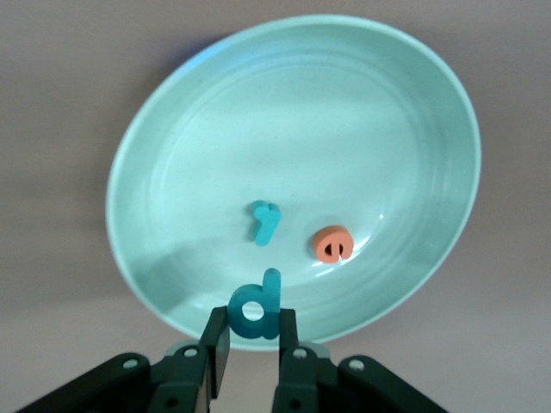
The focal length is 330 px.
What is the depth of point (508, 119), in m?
0.20
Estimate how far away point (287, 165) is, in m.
0.18
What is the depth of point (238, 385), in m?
0.28
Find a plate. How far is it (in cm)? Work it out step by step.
Position in the image: (330, 118)
Edges: (111, 170), (477, 183)
Size in the image = √((477 − 111)² + (183 − 170)²) = 366 px
Real size ≈ 19.0 cm
Depth = focal length × real size ÷ size in the image = 330 × 19.0 ÷ 366 = 17.1 cm
